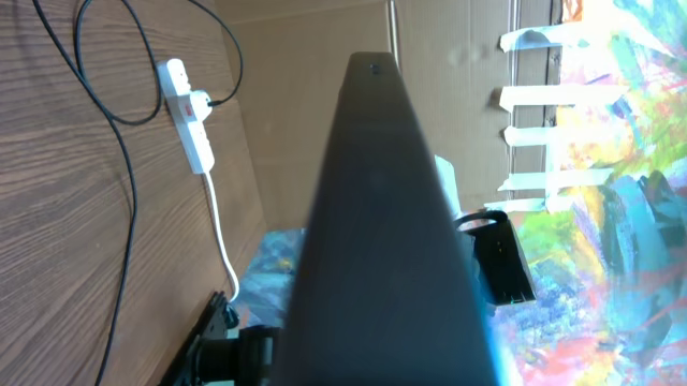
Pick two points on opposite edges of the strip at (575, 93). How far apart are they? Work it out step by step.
Physical span ≈ 33.3 cm
Edges: (500, 100), (626, 90)
Span in the image = √((626 − 500)² + (100 − 90)²) = 126 px
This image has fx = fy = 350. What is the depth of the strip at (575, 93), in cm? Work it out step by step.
Depth = focal length × physical span / span in the image = 350 × 33.3 / 126 = 92.5 cm
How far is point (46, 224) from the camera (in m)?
0.35
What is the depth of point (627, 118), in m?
0.94
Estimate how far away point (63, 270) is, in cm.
36.7
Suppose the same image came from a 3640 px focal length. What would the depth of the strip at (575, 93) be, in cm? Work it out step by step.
Depth = focal length × physical span / span in the image = 3640 × 33.3 / 126 = 962.0 cm
